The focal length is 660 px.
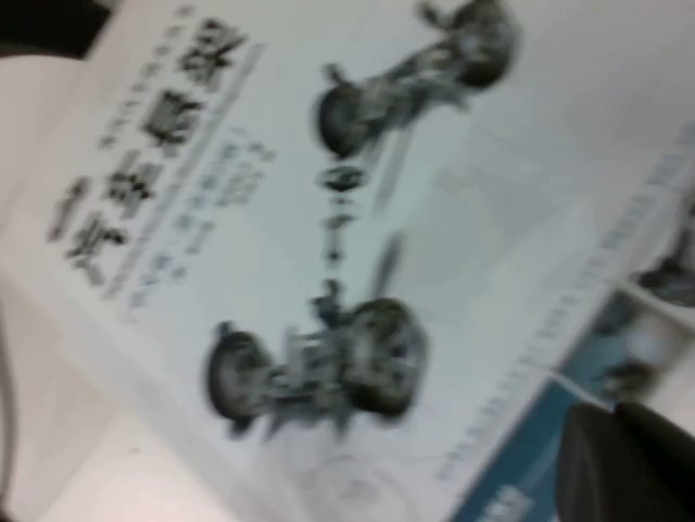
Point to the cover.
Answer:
(348, 240)

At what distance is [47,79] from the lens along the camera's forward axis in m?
0.306

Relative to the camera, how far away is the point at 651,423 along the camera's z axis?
0.106 meters

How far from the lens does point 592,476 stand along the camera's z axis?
0.095 metres

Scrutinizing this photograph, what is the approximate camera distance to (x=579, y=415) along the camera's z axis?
0.110 metres

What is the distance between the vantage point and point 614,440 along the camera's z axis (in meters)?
0.099

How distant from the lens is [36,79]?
1.007 ft

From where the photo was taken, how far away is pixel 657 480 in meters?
0.089
